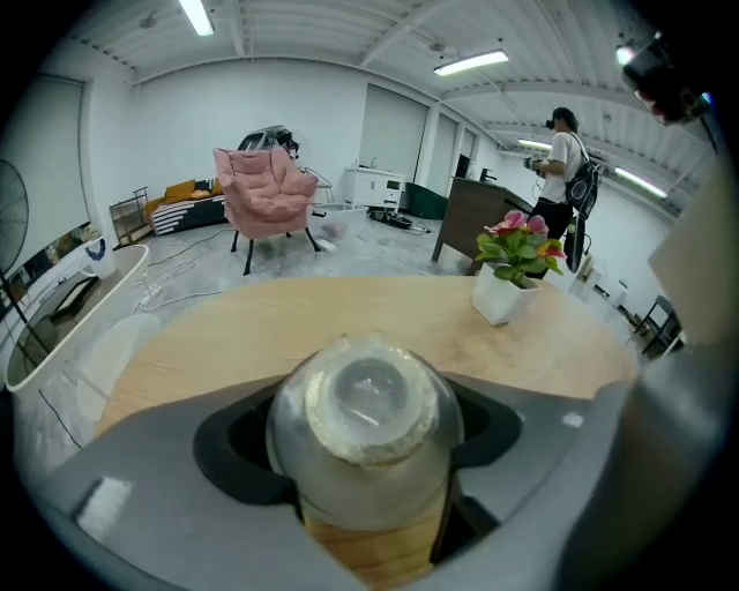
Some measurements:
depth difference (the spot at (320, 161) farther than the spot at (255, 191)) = 150 centimeters
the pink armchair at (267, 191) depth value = 119 centimeters
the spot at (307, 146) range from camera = 239 centimeters
